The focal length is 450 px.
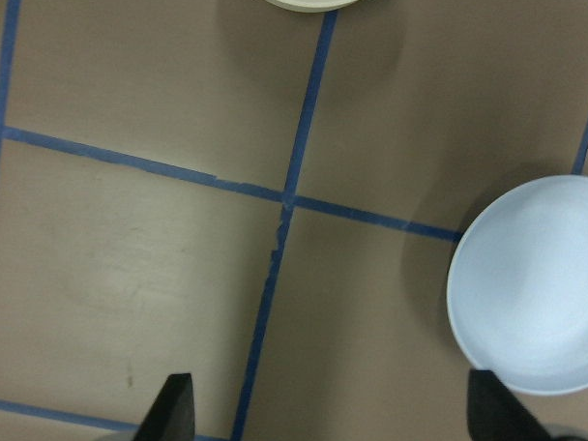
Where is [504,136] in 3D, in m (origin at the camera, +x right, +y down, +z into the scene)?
(0.192, -0.076, 0.410)

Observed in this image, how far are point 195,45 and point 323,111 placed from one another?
125mm

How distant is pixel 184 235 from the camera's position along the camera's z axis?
0.418 metres

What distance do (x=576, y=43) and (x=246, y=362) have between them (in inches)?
16.66

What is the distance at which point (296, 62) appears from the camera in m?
0.394

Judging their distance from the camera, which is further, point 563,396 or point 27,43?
point 563,396

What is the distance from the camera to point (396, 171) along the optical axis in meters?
0.413

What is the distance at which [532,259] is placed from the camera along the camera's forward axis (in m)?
0.429

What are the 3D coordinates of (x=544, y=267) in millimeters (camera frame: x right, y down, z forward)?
(241, 45, 431)

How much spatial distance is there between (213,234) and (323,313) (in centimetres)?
13.1

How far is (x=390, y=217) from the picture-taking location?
42.0cm

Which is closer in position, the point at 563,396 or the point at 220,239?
the point at 220,239

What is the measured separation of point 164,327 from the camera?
433 mm

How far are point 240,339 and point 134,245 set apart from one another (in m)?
0.135

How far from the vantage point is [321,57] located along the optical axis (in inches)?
15.51

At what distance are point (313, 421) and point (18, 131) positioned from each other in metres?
0.391

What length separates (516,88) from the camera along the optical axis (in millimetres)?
403

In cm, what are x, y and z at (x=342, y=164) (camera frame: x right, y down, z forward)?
(4.5, -5.1, 41.1)

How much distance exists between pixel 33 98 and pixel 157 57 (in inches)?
4.54

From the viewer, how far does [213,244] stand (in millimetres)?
420
